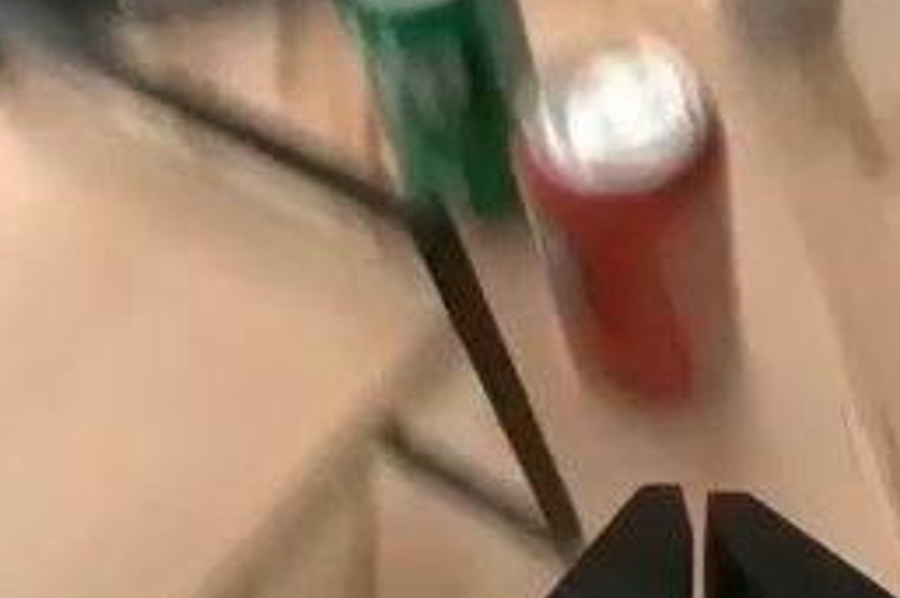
If the items were numbered upward starting from the bottom of the picture, which of the green can at pixel 428,1 or the red can at pixel 625,155 gets the smaller number?
Answer:
the red can
If this image were mirrored left-to-right, would the red can at pixel 625,155 then be to the right or left of the green can at pixel 428,1?
Answer:
left
Which direction, left or right, should a viewer glance to move from the red can at pixel 625,155 over to the green can at pixel 428,1 in this picture?
Answer:
left
